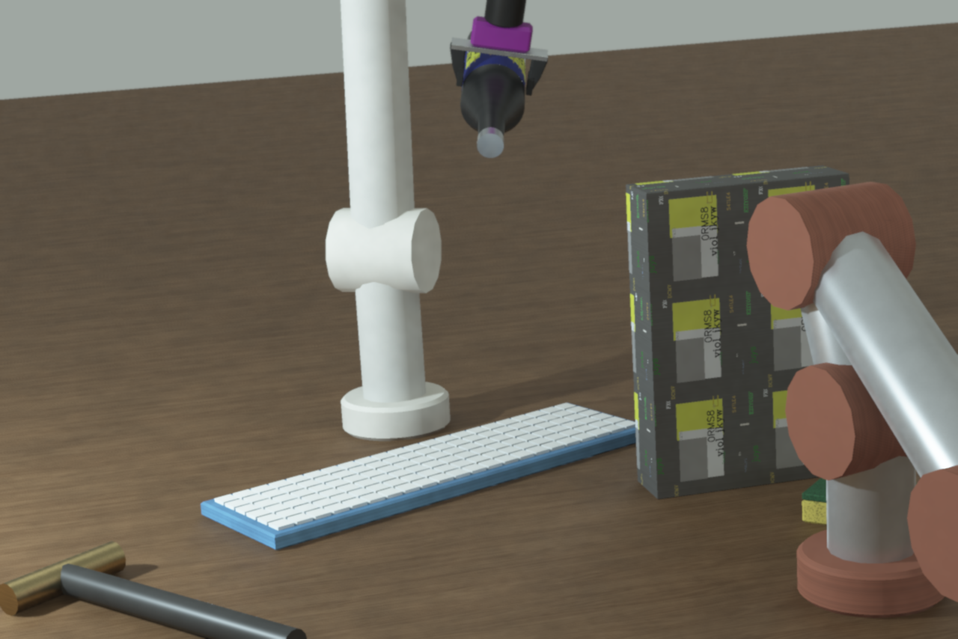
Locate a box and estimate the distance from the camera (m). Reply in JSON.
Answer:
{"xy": [711, 335], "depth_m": 1.598}

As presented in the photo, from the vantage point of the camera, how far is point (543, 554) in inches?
59.16

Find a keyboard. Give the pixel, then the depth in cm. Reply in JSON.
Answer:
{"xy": [418, 475], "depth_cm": 167.3}

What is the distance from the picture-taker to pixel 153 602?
54.77 inches

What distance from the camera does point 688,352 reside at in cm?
159.6

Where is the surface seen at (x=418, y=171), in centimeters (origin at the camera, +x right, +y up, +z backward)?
(-12.2, 29.9, -366.9)

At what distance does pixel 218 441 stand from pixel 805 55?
403.5cm

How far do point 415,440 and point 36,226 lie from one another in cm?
164.5

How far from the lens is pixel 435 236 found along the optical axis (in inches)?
73.27

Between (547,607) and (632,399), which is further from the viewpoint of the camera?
(632,399)

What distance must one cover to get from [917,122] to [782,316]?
2.48 metres

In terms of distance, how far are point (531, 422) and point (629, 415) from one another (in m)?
0.12

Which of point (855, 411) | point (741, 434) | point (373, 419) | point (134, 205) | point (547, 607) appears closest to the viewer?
point (855, 411)

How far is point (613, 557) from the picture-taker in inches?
58.53

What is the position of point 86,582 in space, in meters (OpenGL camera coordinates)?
(-0.312, -0.209, -1.441)

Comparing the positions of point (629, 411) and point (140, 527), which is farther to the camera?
point (629, 411)

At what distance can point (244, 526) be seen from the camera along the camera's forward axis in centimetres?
158.4

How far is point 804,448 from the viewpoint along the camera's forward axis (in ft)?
4.45

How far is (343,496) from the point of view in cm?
162.6
